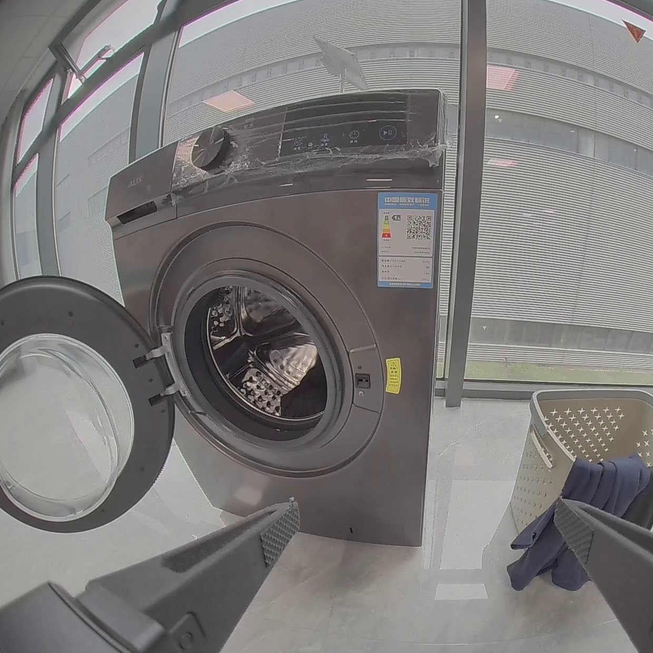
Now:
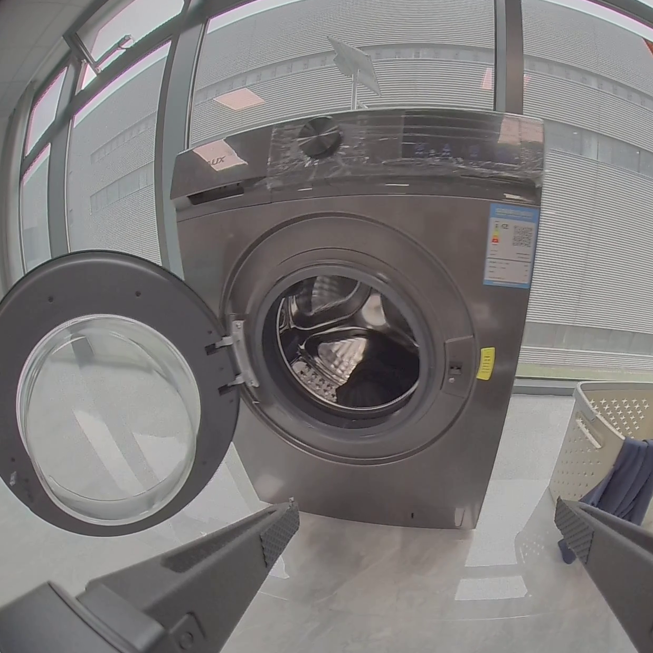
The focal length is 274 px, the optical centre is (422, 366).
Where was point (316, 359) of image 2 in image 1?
[268, 365]
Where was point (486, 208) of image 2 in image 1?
[373, 199]
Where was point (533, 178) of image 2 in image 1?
[425, 157]
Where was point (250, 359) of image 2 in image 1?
[180, 370]
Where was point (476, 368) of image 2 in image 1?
[384, 380]
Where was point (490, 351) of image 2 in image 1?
[396, 361]
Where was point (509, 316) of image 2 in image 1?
[413, 321]
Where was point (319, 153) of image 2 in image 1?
[208, 164]
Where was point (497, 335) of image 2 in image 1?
[401, 343]
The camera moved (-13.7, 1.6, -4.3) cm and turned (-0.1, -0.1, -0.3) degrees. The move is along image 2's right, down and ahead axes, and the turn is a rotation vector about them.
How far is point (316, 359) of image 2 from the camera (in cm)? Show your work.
Same point in image 1: (268, 365)
Lens distortion: too large to triangulate
Depth ≈ 77.1 cm
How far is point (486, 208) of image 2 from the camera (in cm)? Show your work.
Same point in image 1: (373, 199)
Lens distortion: too large to triangulate
Depth ≈ 32.2 cm
